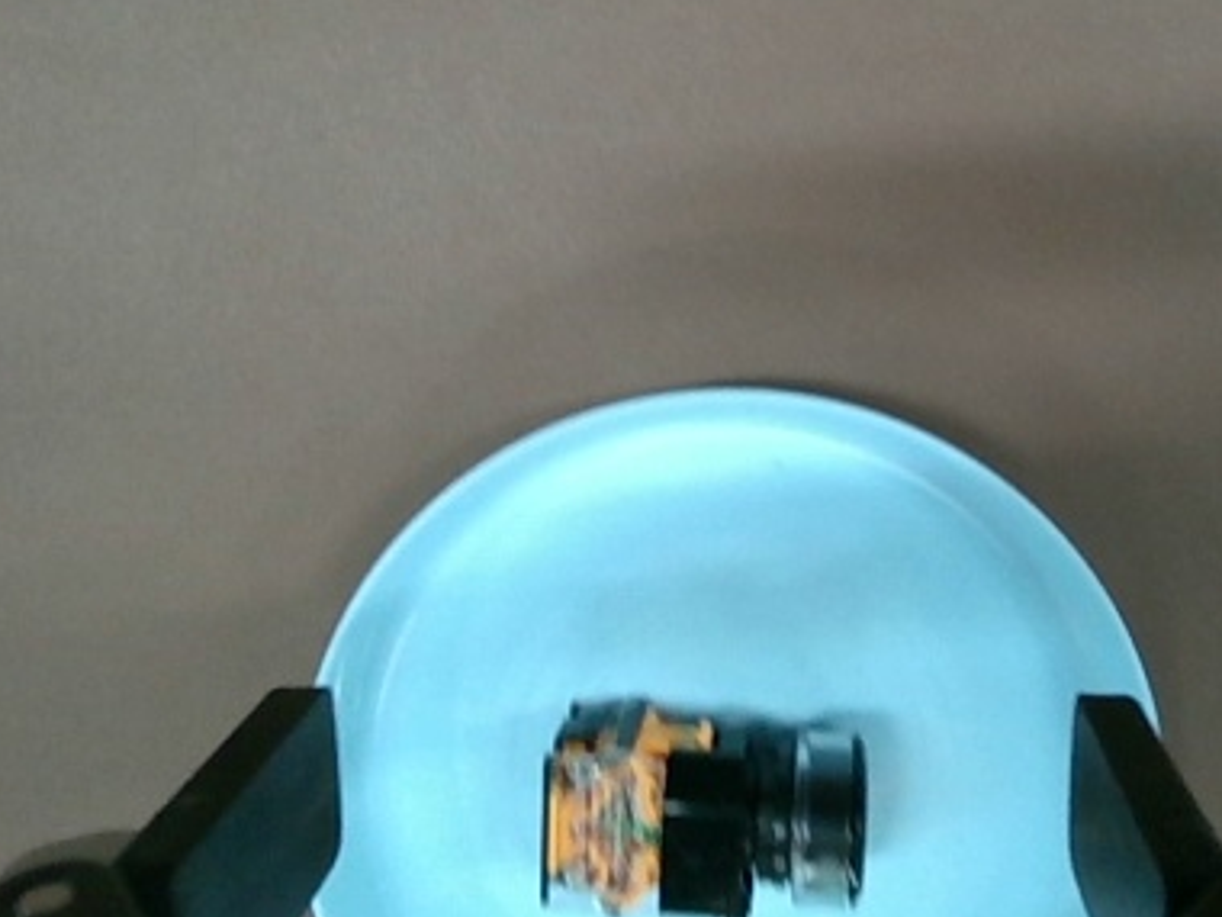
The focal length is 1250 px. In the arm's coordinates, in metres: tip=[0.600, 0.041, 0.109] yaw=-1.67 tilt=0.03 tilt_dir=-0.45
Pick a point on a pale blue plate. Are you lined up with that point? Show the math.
Pale blue plate: at (776, 551)
Where the gripper would land: (731, 542)
Error right in the picture: about 0.010 m
Error up in the picture: about -0.002 m
Picture right, in the arm's axes = (cos(yaw), sin(yaw)) = (cos(-1.67), sin(-1.67)) = (-0.099, -0.995)
Picture up, in the arm's axes = (-sin(yaw), cos(yaw)) = (0.995, -0.099)
Move = error right * picture right + error up * picture up = 0.010 * (-0.099, -0.995) + (-0.002) * (0.995, -0.099) = (-0.003, -0.010) m
Goal = tip + move = (0.600, 0.041) + (-0.003, -0.010) = (0.597, 0.031) m
Distance to move = sqrt((-0.003)^2 + (-0.010)^2) = 0.010 m
Lined up (within 0.02 m)? 0.010 < 0.02, so yes
